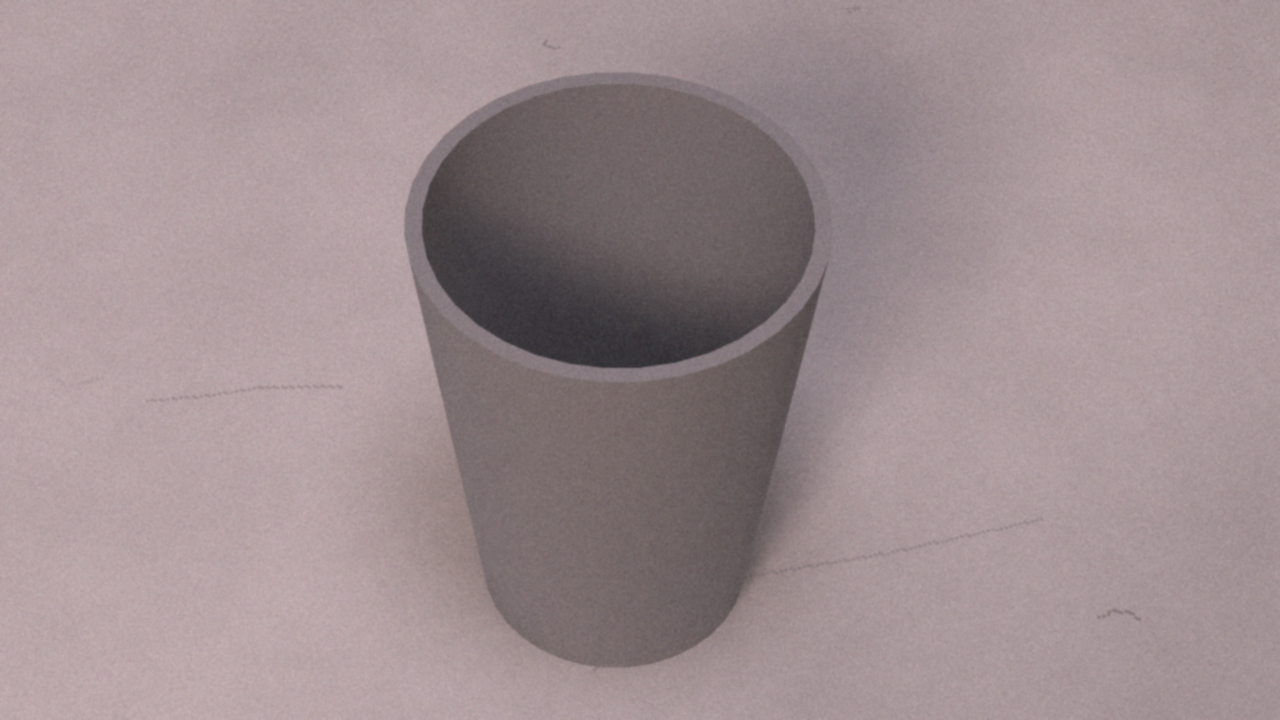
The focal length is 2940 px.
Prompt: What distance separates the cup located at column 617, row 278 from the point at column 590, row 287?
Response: about 0.5 centimeters

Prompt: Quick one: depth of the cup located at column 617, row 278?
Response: about 55.4 centimeters

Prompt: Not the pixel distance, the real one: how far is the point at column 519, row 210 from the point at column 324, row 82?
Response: about 13.9 centimeters

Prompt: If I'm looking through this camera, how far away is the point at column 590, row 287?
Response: about 55.5 centimeters

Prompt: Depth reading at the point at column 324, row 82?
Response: about 66.1 centimeters

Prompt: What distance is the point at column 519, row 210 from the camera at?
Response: about 53.5 centimeters

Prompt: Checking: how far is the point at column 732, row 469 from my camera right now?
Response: about 51.2 centimeters

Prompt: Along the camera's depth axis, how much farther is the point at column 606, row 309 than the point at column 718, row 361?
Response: about 7.8 centimeters

